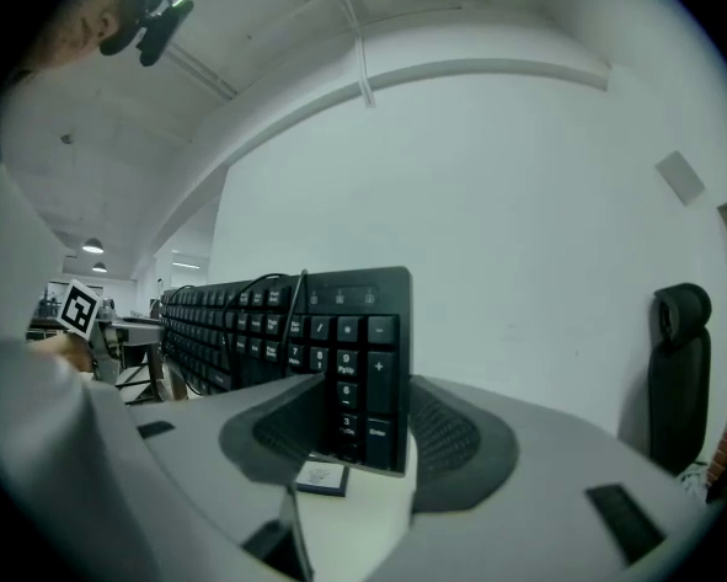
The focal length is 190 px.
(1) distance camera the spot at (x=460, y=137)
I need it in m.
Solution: I'd say 0.462 m.
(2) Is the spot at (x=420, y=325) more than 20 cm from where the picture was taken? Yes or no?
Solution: Yes.
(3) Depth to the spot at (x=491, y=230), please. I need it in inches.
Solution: That's 17.1 in.
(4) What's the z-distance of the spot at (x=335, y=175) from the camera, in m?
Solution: Close to 0.628 m.
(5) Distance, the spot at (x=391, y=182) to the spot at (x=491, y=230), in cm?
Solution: Roughly 34.2 cm in a straight line.
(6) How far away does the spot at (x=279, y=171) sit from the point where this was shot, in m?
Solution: 0.748 m or so.
